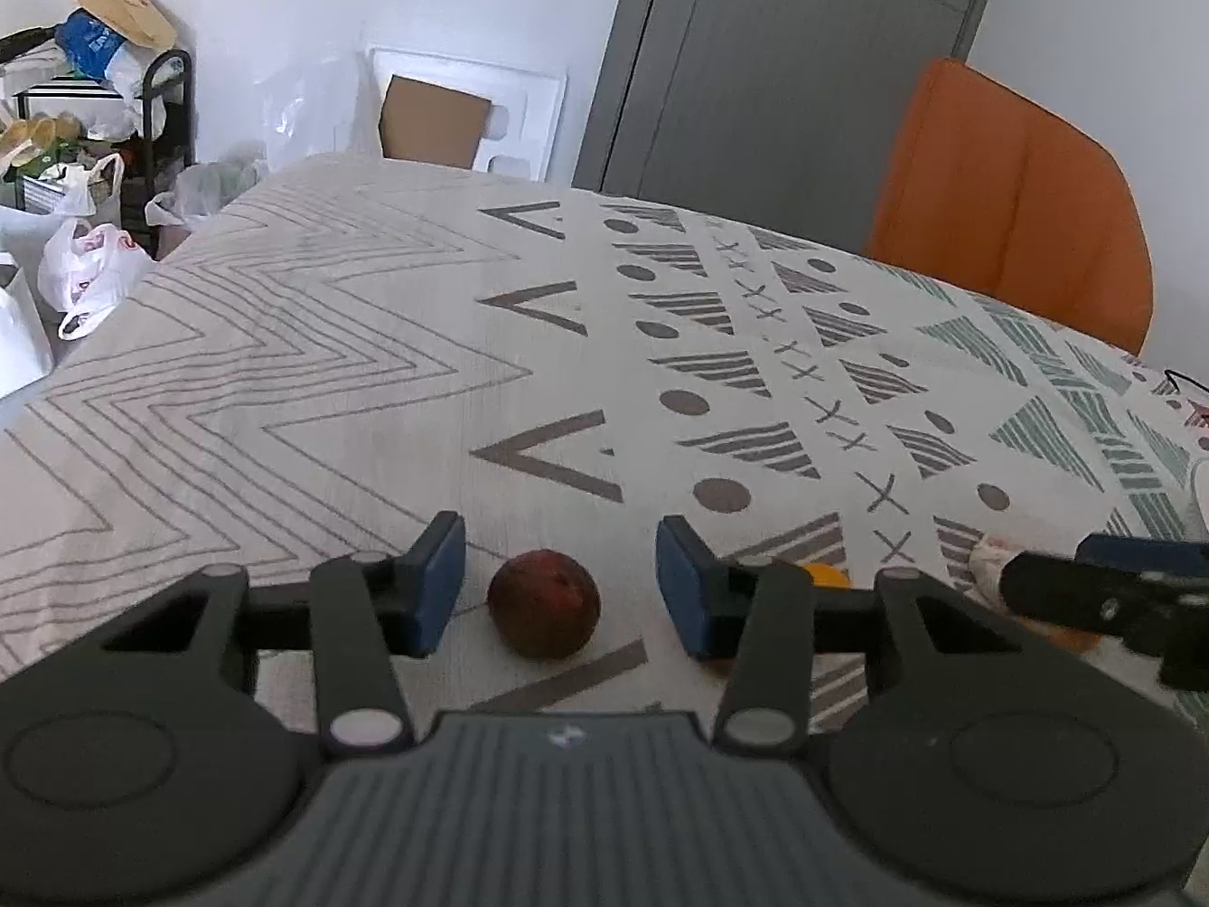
the small dark red round fruit located at (543, 598) broader than 0.05 m
(a) No (b) Yes
(a) No
Range to the small dark red round fruit located at (543, 598)?
(a) 1.46 m (b) 0.30 m (c) 0.67 m (d) 0.14 m
(d) 0.14 m
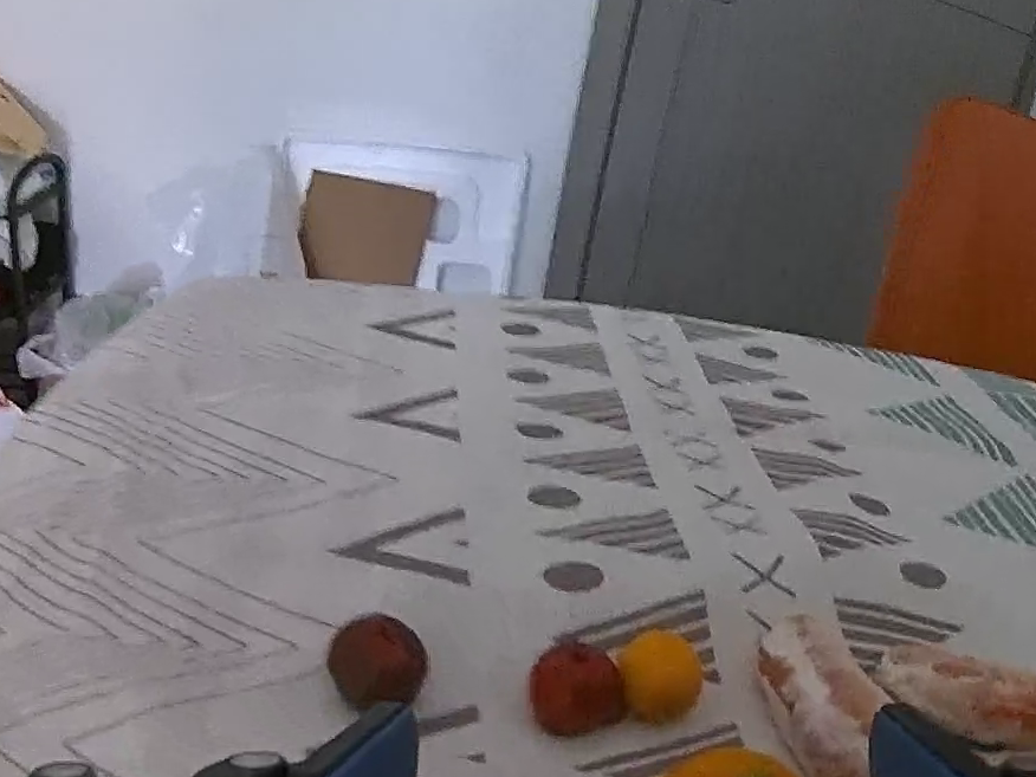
the reddish small fruit located at (574, 677) broader than 0.01 m
(a) Yes (b) No
(a) Yes
Range to the reddish small fruit located at (574, 677)?
(a) 0.12 m (b) 0.07 m (c) 0.22 m
(c) 0.22 m
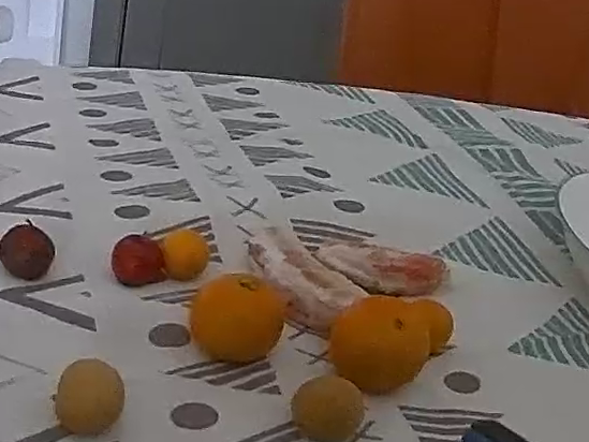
Range to the round yellow fruit located at (91, 391)?
(a) 0.28 m (b) 0.15 m
(a) 0.28 m
